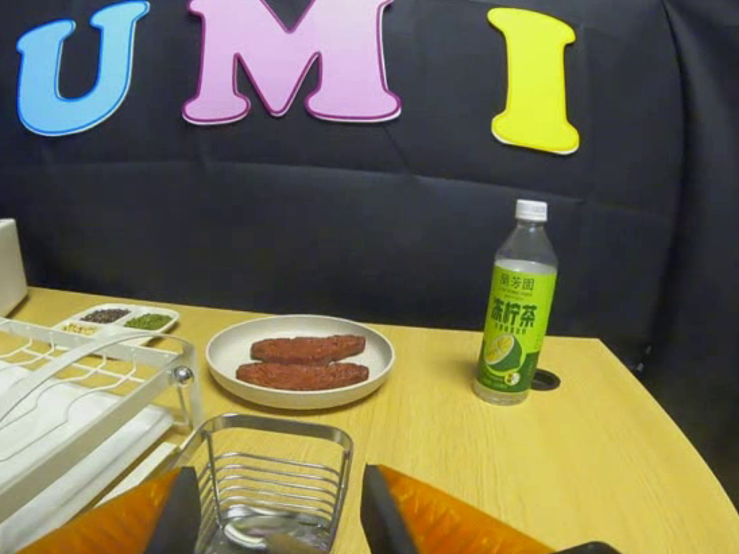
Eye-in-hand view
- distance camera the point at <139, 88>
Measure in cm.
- 61.6 centimetres
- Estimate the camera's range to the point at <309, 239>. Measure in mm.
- 688 millimetres
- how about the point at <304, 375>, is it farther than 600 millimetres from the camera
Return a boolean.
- false
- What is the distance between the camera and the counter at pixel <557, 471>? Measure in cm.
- 29.7 centimetres
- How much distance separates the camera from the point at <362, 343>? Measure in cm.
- 50.6 centimetres
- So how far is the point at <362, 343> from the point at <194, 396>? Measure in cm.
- 22.7 centimetres
